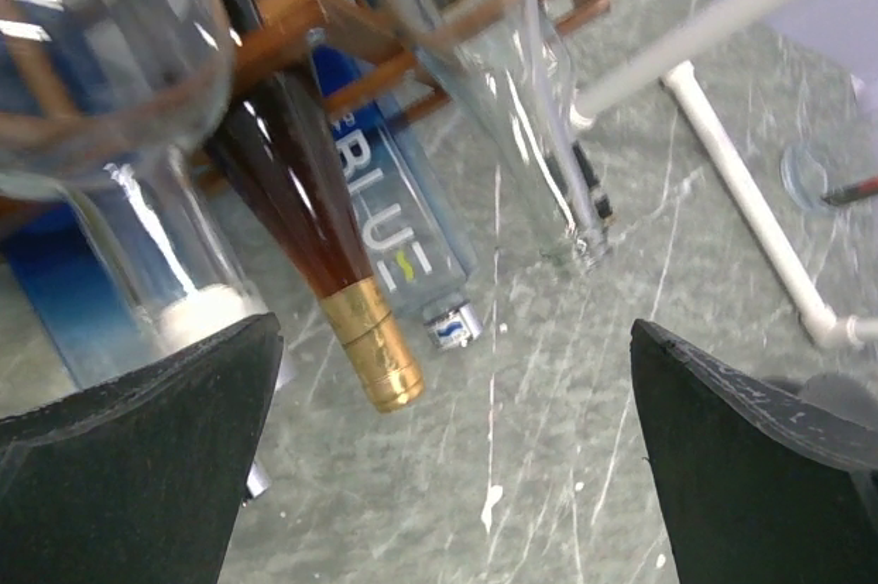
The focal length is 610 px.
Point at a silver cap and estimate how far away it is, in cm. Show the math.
Position in the image: (456, 326)
Edges: (432, 340), (478, 318)
Size in pixels = sqrt((478 - 432)**2 + (340 - 318)**2) = 51 px
Real size ~ 3.1 cm
Distance = focal length * real size / size in pixels = 610 * 3.1 / 51 = 37.1 cm
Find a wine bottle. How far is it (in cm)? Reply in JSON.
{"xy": [270, 148], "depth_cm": 26.9}
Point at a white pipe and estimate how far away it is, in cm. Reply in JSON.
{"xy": [719, 28], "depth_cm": 39.5}
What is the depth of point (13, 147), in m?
0.147
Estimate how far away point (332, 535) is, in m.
0.390
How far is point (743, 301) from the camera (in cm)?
64.6
